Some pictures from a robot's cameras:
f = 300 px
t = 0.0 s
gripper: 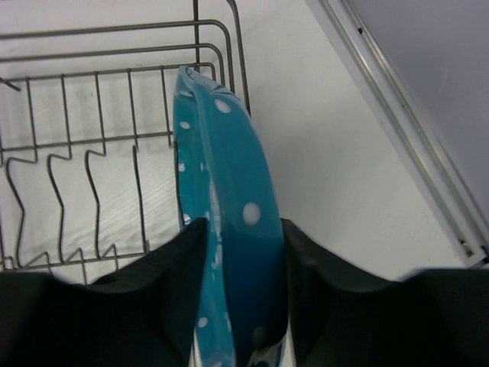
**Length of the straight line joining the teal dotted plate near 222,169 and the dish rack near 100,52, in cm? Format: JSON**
{"estimate_cm": 25.8}

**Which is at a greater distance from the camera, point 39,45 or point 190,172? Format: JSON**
{"estimate": "point 39,45"}

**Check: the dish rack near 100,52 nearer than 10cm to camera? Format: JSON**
{"estimate": false}

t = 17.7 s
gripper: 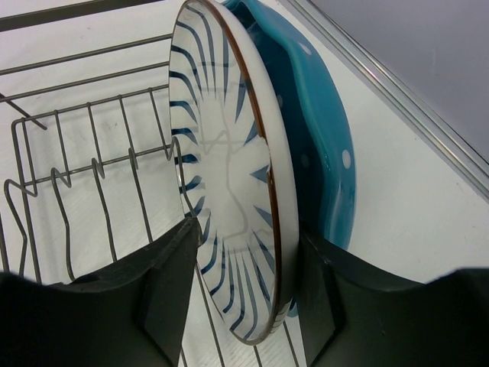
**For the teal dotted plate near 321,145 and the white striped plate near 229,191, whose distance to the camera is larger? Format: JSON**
{"estimate": "white striped plate"}

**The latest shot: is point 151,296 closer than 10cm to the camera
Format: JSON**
{"estimate": true}

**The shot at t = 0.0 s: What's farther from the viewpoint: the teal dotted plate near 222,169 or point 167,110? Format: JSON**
{"estimate": "point 167,110"}

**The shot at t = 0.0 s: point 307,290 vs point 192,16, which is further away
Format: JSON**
{"estimate": "point 192,16"}

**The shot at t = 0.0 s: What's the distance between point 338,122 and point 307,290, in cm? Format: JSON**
{"estimate_cm": 26.6}

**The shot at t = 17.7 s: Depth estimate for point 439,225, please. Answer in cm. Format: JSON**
{"estimate_cm": 31.2}

